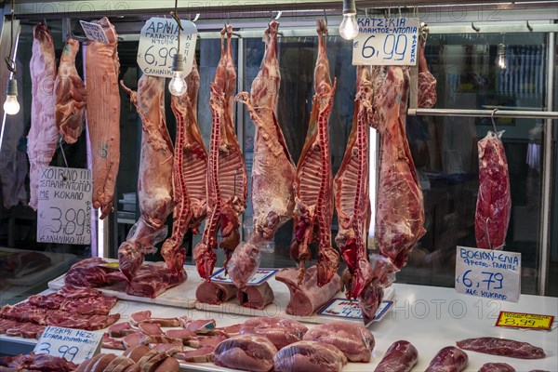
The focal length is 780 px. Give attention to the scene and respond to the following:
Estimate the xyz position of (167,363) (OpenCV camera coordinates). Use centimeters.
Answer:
(-55, 87, 385)

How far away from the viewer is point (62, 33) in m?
5.49

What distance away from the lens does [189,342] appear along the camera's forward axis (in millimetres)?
4223

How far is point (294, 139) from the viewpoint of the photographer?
19.7ft

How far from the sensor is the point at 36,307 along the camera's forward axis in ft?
15.7

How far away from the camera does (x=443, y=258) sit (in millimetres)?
6020

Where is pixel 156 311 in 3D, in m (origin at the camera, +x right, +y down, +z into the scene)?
(-0.75, 0.76, 4.79)

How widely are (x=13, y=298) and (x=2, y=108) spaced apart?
1.29 metres

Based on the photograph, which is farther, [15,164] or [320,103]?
[15,164]

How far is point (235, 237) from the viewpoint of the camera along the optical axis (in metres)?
4.52

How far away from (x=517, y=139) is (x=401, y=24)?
7.02ft

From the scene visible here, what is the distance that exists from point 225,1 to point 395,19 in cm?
95

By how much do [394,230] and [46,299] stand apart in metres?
2.25

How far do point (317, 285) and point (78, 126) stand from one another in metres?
1.75

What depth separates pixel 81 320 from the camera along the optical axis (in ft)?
14.8

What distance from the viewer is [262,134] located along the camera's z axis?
434cm

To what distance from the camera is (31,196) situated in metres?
4.92

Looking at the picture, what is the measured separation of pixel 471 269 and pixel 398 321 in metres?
0.69

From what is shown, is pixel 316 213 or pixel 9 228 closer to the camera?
pixel 316 213

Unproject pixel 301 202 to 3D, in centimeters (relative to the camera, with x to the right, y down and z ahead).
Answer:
(12, 9, 422)

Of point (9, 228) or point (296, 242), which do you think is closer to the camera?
point (296, 242)
